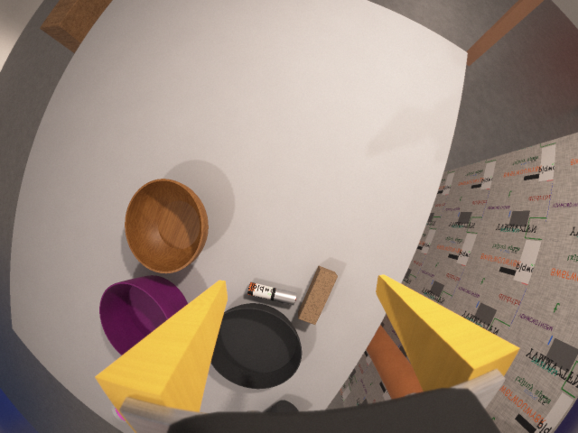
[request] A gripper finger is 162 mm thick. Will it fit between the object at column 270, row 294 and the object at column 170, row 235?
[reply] No
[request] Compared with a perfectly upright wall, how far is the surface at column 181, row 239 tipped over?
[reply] 90 deg
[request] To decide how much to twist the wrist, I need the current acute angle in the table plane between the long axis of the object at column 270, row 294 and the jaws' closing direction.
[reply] 14 deg
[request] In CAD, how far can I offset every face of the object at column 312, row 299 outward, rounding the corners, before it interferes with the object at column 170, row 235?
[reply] 147 mm
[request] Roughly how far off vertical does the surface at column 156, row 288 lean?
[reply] 4 deg
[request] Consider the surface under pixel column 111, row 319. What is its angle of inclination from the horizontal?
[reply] 86 deg
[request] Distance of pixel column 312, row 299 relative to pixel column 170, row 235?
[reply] 220 mm
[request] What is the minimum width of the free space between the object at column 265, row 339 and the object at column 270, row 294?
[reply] 9 mm
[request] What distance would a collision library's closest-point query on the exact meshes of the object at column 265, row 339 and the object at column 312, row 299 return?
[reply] 12 mm
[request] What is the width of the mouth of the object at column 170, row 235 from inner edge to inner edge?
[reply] 115 mm
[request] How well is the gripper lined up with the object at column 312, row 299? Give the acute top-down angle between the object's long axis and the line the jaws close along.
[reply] 67 deg
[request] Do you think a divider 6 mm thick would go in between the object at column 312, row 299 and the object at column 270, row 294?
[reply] Yes
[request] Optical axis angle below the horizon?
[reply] 88 deg
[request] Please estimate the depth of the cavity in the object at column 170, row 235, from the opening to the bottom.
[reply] 50 mm
